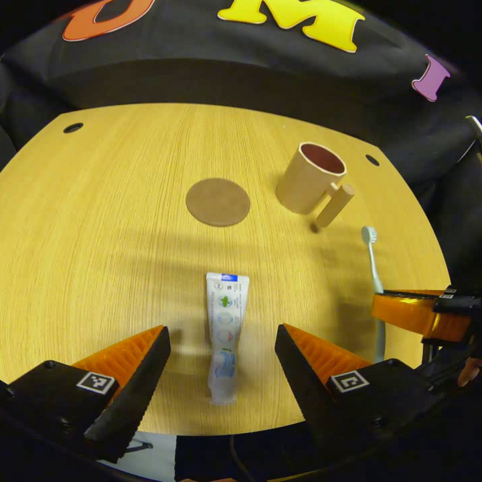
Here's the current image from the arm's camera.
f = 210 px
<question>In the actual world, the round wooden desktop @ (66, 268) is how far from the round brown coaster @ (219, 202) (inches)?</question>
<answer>It comes to 9.0 inches.</answer>
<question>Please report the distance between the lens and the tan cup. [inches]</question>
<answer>Depth: 9.9 inches.</answer>
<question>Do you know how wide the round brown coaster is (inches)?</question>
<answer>Just about 3.6 inches.</answer>
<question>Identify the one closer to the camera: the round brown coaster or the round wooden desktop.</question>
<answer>The closer one is the round wooden desktop.</answer>
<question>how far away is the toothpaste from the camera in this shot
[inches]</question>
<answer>7.7 inches from the camera.</answer>
